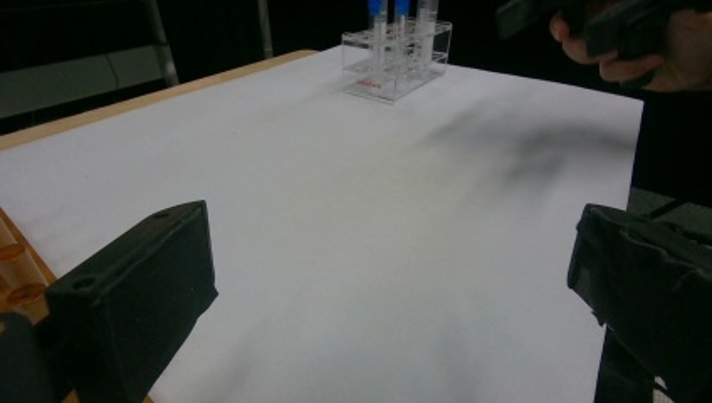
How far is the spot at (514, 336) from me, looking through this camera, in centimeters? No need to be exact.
19 cm
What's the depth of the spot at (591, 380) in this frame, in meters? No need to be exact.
0.17 m
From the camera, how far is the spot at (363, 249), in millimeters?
244 mm
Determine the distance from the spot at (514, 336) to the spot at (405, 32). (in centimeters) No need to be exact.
45 cm
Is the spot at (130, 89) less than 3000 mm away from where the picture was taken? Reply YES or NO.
YES
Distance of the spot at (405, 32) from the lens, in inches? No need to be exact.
20 in
